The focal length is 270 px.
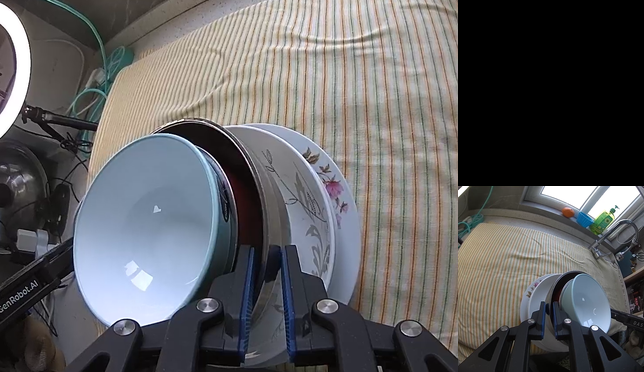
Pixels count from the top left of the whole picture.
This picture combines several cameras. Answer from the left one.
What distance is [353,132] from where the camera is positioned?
203 millimetres

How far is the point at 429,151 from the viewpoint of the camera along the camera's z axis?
0.533ft

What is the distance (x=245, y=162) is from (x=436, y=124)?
6.12 inches

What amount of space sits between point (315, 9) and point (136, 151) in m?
0.259

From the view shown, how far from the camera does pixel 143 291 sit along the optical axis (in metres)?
0.148

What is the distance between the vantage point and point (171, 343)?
0.207 ft

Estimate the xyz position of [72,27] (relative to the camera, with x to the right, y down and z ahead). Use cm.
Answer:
(-43.8, -41.7, 55.5)

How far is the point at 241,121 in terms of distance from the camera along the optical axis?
10.75 inches

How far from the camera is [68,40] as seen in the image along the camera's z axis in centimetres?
58.4

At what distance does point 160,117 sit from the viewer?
0.358 metres

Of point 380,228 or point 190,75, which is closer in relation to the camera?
point 380,228

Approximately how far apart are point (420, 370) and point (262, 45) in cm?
32.1

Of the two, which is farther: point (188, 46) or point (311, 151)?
point (188, 46)

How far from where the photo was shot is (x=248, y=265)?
106mm

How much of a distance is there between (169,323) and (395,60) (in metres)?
0.252

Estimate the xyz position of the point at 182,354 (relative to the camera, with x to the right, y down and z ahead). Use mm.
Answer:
(-13, 42, 59)

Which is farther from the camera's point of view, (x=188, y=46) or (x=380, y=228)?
(x=188, y=46)
